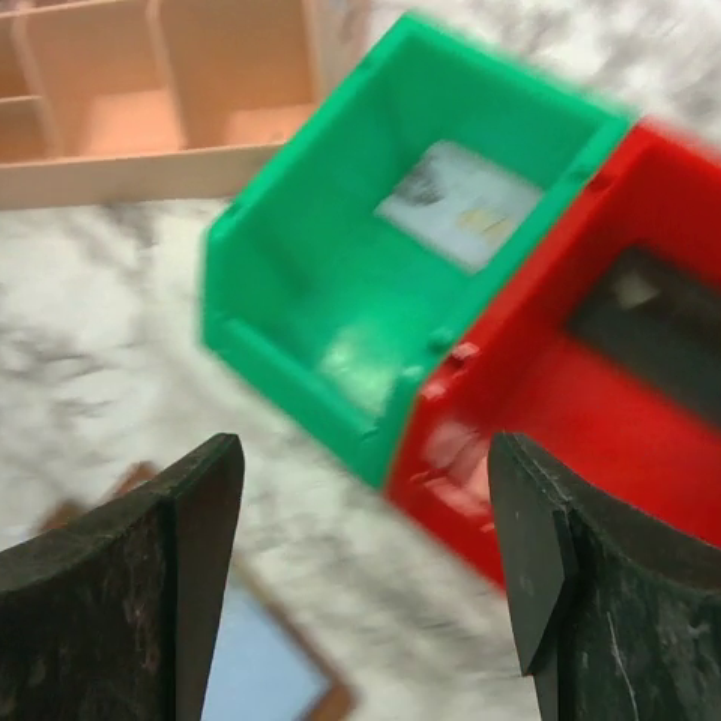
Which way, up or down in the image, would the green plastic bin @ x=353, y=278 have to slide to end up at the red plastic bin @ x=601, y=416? Down.
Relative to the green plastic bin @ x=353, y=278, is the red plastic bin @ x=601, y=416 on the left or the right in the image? Right.
